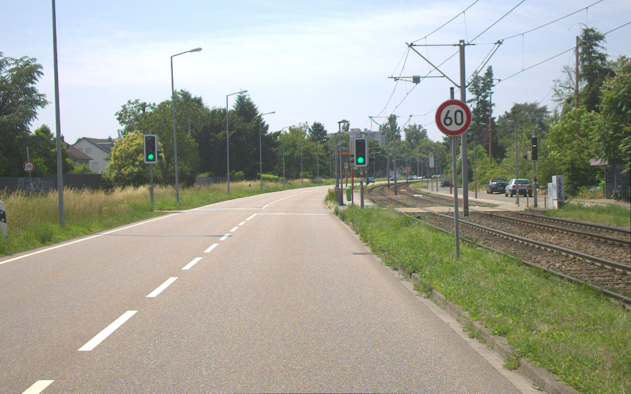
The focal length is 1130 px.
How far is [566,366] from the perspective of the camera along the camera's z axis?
8.04m

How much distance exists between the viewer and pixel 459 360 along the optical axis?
904 centimetres

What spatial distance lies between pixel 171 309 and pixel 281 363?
3845 millimetres

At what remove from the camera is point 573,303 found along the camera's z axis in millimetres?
12401

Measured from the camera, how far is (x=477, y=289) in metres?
13.0

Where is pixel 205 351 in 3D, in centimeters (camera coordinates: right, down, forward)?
(-92, 134, 957)

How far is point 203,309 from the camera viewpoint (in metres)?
12.7

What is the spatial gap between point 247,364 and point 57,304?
16.3 ft

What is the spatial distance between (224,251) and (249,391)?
14.7 metres

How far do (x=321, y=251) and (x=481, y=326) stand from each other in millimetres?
12174

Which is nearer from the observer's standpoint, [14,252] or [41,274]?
[41,274]

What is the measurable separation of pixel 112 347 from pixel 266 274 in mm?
7449

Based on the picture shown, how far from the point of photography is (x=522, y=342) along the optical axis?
9230 millimetres

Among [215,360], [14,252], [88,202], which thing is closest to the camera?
[215,360]

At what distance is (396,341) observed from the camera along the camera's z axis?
10.2 metres

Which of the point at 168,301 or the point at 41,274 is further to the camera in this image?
the point at 41,274

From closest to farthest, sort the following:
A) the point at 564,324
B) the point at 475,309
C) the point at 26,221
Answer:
the point at 564,324 < the point at 475,309 < the point at 26,221

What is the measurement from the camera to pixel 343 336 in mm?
10497

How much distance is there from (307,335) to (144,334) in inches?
60.6

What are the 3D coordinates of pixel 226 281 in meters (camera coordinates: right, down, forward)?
(-1.24, 1.25, 16.13)

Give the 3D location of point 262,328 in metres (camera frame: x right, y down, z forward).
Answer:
(-0.50, 1.32, 11.01)

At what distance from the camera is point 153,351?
31.7ft

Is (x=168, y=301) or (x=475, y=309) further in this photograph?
(x=168, y=301)
